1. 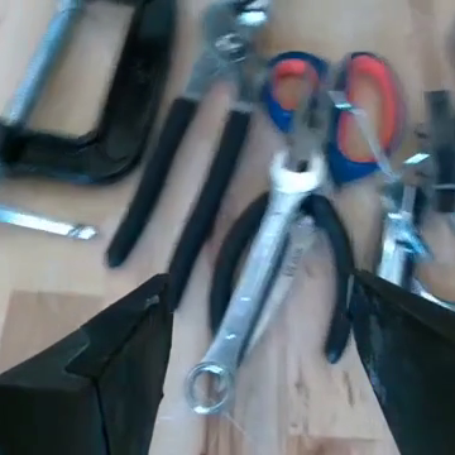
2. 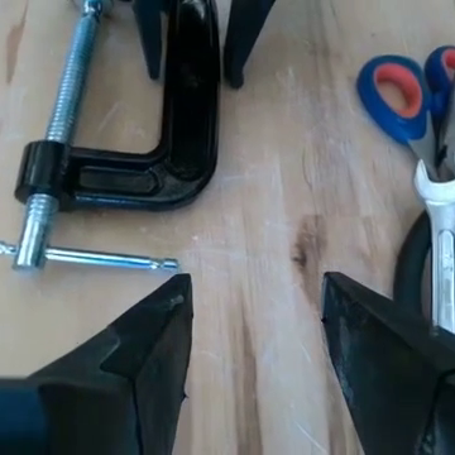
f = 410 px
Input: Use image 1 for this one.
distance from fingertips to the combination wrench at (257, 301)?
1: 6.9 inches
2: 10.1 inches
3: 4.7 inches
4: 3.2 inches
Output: 4
